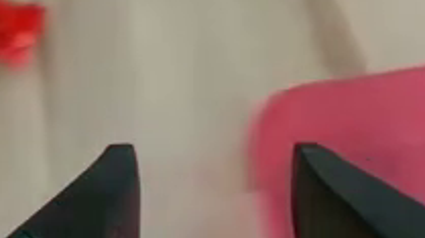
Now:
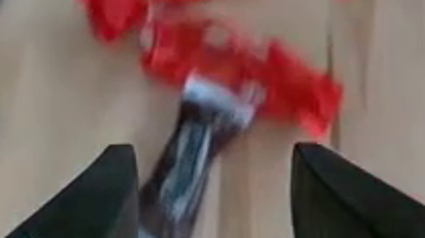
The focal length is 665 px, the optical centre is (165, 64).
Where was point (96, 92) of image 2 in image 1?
out of view
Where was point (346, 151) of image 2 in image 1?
[54, 70]
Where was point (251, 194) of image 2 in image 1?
out of view
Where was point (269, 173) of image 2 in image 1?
out of view
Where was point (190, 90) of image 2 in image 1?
out of view
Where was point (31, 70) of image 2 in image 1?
out of view
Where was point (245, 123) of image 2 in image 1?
out of view
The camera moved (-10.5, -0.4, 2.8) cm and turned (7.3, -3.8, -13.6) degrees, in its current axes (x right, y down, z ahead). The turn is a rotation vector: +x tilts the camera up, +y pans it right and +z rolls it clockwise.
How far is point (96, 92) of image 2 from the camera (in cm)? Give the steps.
Same point in image 1: out of view, so can't triangulate
Estimated depth ≈ 27.8 cm
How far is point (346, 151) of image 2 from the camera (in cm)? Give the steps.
Same point in image 1: (54, 70)
Lens distortion: small
Without the rotation = (54, 70) rotated by (-7.3, 3.8, 13.6) degrees = (90, 133)
Disparity in x = 90 − 346 = -256 px
Pixels from centre = 90 − 165 = -75 px
Depth = (focal length × move right − pixels from centre × move ahead) / disparity = (665 × (-10.5) − (-75) × 2.8) / (-256) = (-6982.5 − (-210)) / (-256) = -6772.5 / (-256) = 26.5 cm
